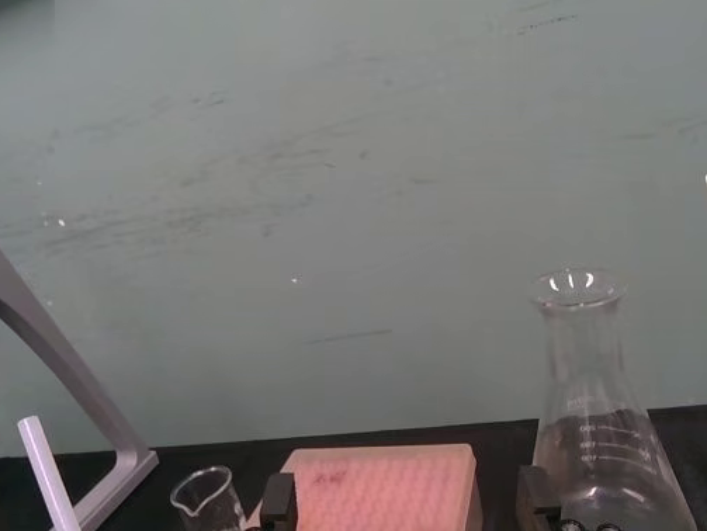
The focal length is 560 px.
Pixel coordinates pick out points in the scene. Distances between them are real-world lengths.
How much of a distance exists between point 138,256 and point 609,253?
0.601 meters

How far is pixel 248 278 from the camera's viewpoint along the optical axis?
2.414 feet

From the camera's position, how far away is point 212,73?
0.656 metres

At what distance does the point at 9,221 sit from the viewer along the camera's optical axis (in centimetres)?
81.0

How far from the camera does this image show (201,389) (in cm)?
82.1

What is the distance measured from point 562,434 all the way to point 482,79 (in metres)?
0.425

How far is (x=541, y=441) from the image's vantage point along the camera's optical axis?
0.268 m

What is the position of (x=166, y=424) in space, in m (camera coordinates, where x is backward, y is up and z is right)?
(-0.865, -0.250, -0.292)

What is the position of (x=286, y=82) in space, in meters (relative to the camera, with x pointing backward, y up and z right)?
(-0.636, 0.206, -0.075)

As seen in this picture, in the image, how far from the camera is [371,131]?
62.8 cm

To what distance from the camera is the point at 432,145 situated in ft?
2.014

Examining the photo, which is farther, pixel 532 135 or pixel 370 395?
pixel 370 395

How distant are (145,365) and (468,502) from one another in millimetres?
668

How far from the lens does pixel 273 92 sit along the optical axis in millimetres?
644

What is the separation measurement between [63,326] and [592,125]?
0.777m

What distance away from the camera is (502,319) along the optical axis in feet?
2.151

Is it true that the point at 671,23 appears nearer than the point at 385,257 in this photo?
Yes

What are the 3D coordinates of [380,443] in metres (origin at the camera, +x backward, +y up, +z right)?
(-0.423, -0.138, 0.021)

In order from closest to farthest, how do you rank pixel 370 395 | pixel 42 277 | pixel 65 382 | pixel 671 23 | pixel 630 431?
pixel 630 431 < pixel 65 382 < pixel 671 23 < pixel 370 395 < pixel 42 277

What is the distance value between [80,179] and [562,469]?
28.04 inches

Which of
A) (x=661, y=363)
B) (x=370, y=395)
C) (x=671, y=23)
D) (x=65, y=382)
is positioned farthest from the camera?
(x=370, y=395)

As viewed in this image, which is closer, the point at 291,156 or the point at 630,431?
the point at 630,431

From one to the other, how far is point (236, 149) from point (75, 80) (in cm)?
22.5
